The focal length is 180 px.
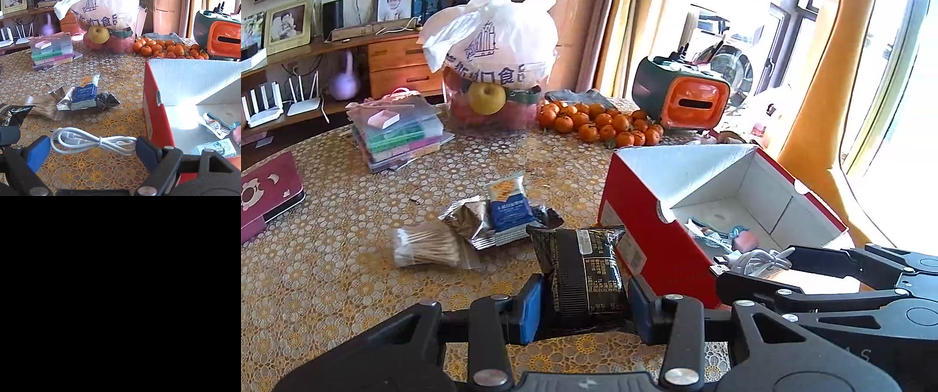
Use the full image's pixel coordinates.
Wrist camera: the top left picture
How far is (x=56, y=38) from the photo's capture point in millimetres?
558

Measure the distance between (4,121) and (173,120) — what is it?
295 mm

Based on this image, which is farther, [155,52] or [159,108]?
[155,52]

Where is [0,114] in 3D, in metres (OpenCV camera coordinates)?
(-0.125, 0.018, 0.163)

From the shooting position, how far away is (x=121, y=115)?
367mm

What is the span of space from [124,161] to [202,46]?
48.4 centimetres

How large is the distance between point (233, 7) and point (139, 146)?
1756 mm

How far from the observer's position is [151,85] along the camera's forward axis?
0.939ft

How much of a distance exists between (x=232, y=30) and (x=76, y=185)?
615 mm

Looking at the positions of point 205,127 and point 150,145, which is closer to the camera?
point 150,145

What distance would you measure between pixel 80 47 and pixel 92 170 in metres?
0.483

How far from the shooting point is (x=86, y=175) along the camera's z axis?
0.854 feet

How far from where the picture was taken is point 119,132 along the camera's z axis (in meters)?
0.332

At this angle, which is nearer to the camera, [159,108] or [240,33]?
[159,108]

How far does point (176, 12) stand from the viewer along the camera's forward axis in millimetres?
1490

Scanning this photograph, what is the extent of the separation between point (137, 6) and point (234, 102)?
392 mm

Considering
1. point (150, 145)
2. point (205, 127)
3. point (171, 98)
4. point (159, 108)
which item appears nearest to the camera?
point (150, 145)

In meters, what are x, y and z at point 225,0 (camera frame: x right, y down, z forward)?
(0.932, -0.810, 1.225)

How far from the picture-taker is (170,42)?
0.610 m

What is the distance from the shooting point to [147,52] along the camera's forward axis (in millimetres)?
568

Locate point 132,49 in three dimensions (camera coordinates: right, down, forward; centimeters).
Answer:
(4.3, -16.1, 60.2)

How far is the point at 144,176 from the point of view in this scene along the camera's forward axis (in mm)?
259

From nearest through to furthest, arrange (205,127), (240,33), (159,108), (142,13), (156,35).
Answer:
(159,108)
(205,127)
(240,33)
(156,35)
(142,13)
